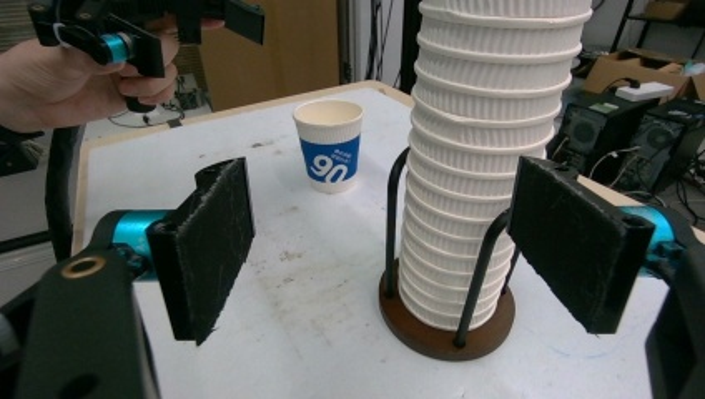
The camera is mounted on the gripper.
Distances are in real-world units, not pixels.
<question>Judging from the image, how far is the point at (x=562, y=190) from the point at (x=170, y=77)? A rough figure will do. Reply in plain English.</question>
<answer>roughly 31 cm</answer>
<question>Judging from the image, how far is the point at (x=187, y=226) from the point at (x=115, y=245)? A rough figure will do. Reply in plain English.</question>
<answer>roughly 2 cm</answer>
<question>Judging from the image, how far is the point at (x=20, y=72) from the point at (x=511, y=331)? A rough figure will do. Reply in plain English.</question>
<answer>roughly 40 cm</answer>
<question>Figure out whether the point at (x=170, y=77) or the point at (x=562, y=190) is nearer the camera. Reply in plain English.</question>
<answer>Looks like the point at (x=562, y=190).</answer>
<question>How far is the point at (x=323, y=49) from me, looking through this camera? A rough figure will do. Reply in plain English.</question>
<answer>Estimated at 200 cm.</answer>
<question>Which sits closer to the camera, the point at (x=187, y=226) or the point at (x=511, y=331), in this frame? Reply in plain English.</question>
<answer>The point at (x=187, y=226) is closer.</answer>
